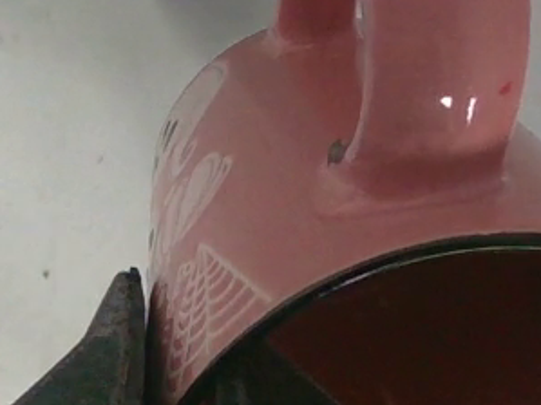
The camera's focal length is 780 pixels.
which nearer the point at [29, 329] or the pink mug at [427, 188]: The pink mug at [427, 188].
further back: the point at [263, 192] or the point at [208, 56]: The point at [208, 56].
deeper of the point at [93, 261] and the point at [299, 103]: The point at [93, 261].
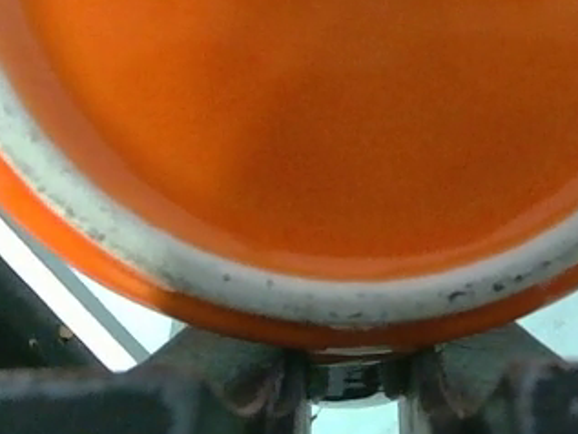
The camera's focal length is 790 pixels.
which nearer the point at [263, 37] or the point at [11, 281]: The point at [263, 37].
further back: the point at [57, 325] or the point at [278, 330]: The point at [57, 325].
